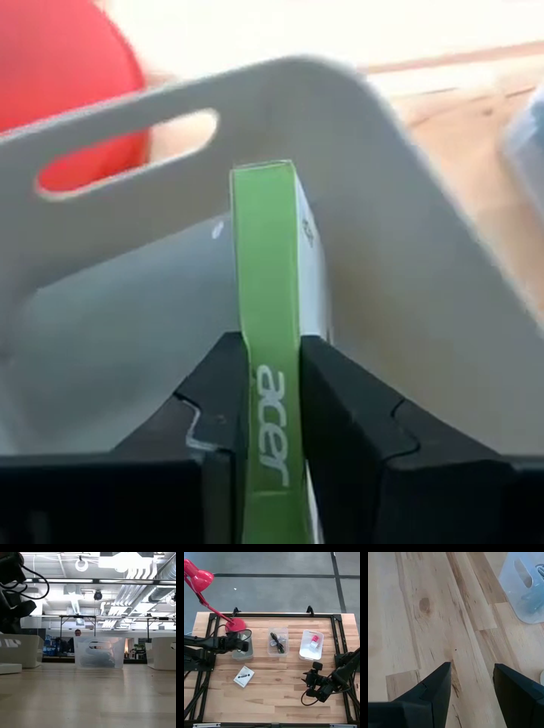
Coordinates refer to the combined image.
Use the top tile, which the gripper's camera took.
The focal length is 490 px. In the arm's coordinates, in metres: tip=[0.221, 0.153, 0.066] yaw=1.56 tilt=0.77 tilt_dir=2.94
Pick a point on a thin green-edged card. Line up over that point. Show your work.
Thin green-edged card: at (266, 288)
Where the gripper would land: (227, 413)
Offset right in the image ≈ -0.007 m, ignoring height (the point only appears right of the landing spot because of the viewpoint)
Offset up in the image ≈ 0.011 m
Image right, in the arm's axes = (cos(yaw), sin(yaw)) = (cos(1.56), sin(1.56)) = (0.011, 1.000)
Image up, in the arm's axes = (-sin(yaw), cos(yaw)) = (-1.000, 0.011)
Move = offset right × image right + offset up × image up = -0.007 × (0.011, 1.000) + 0.011 × (-1.000, 0.011) = (-0.011, -0.007) m
Target = tip + move = (0.221, 0.153) + (-0.011, -0.007) = (0.210, 0.146) m
Distance to move = √((-0.011)² + (-0.007)²) = 0.013 m
Lined up already (within 0.02 m)? 0.013 < 0.02, so yes
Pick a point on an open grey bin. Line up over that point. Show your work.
Open grey bin: at (68, 308)
Where the gripper would land: (227, 413)
Offset right in the image ≈ -0.062 m
Offset up in the image ≈ 0.037 m
Image right, in the arm's axes = (cos(yaw), sin(yaw)) = (cos(1.56), sin(1.56)) = (0.011, 1.000)
Image up, in the arm's axes = (-sin(yaw), cos(yaw)) = (-1.000, 0.011)
Move = offset right × image right + offset up × image up = -0.062 × (0.011, 1.000) + 0.037 × (-1.000, 0.011) = (-0.038, -0.062) m
Target = tip + move = (0.221, 0.153) + (-0.038, -0.062) = (0.183, 0.091) m
Distance to move = √((-0.038)² + (-0.062)²) = 0.073 m
Lined up already (within 0.02 m)? 0.073 ≥ 0.02, so no
